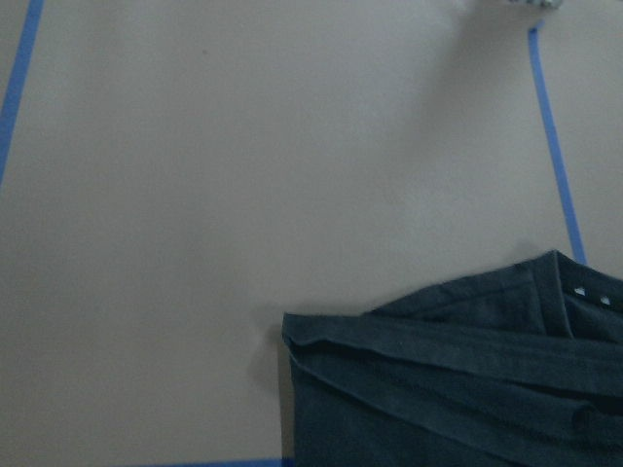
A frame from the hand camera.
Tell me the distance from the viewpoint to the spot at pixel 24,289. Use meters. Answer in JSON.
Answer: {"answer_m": 0.260}
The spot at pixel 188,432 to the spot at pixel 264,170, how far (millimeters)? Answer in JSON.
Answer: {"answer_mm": 169}
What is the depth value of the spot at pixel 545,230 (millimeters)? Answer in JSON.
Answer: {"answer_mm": 335}
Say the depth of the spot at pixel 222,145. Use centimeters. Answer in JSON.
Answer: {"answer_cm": 31.2}
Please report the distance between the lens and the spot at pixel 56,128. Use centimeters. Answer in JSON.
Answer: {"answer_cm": 29.5}
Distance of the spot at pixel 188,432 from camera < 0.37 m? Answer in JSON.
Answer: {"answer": true}
